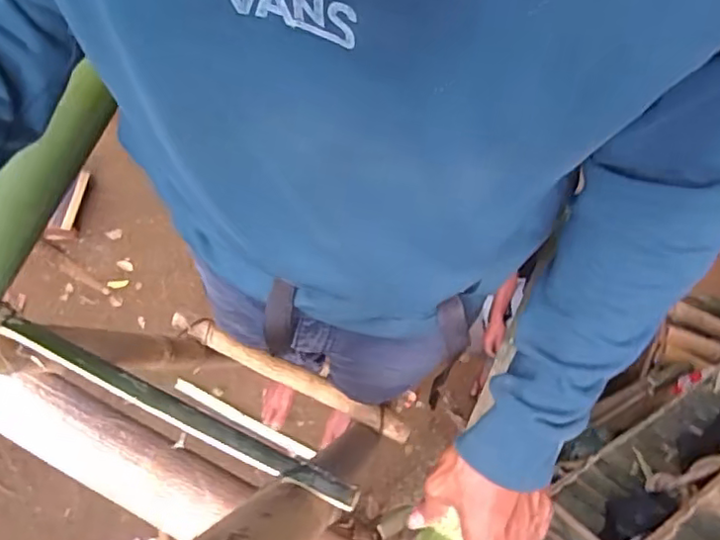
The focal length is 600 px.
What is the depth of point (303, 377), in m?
0.894
